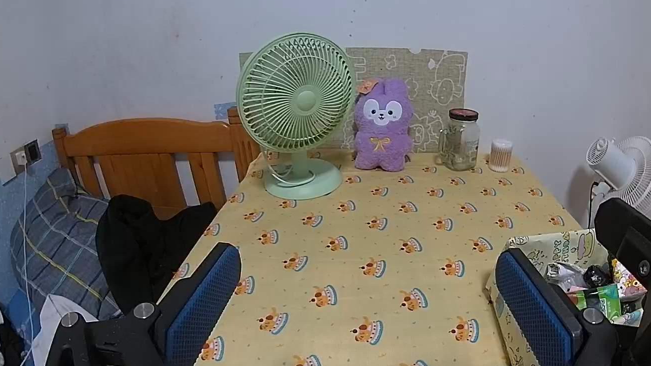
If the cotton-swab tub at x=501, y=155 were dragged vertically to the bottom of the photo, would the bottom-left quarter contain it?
No.
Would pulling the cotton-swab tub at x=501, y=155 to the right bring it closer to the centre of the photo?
No.
